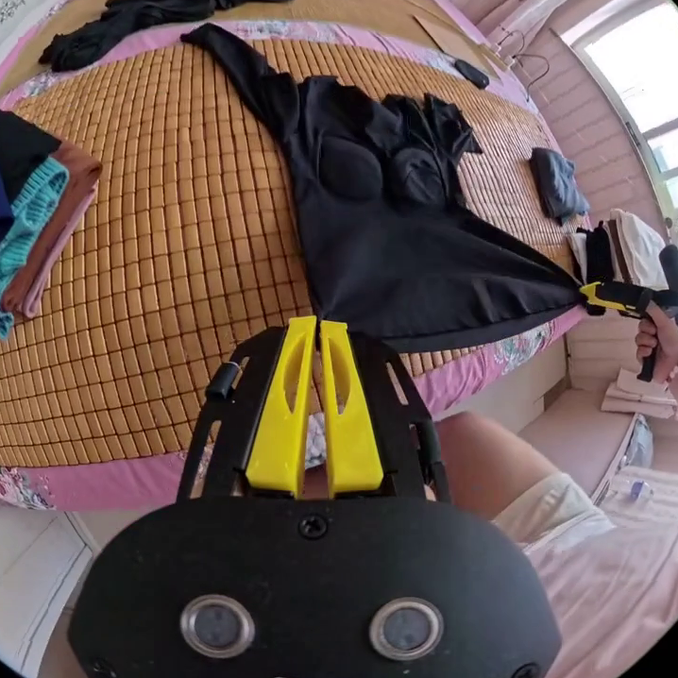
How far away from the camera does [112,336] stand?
13.35 inches

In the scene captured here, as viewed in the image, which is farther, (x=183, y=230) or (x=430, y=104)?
(x=430, y=104)

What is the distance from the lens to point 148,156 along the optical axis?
1.150ft

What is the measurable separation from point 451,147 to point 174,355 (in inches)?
32.79

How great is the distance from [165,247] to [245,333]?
0.202m

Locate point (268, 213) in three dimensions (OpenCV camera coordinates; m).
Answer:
(-0.125, -0.222, 0.431)

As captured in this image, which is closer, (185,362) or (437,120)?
(185,362)

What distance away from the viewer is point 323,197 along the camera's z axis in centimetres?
46.4

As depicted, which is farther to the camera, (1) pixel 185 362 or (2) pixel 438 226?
(2) pixel 438 226

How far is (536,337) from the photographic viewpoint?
70.1 cm

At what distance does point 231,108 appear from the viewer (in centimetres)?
40.4

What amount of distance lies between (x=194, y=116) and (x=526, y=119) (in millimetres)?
1561

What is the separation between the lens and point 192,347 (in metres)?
0.384

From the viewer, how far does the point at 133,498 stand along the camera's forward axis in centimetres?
37.9

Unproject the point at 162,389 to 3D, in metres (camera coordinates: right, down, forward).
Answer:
(-0.280, 0.086, 0.368)

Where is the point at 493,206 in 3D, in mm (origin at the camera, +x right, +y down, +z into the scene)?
(470, -385, 661)

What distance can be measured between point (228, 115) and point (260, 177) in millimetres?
183

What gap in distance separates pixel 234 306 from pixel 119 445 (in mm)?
331

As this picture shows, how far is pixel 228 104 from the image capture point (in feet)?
1.323

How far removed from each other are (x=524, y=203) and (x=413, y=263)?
64.3 centimetres

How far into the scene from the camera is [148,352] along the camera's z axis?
36.0 centimetres
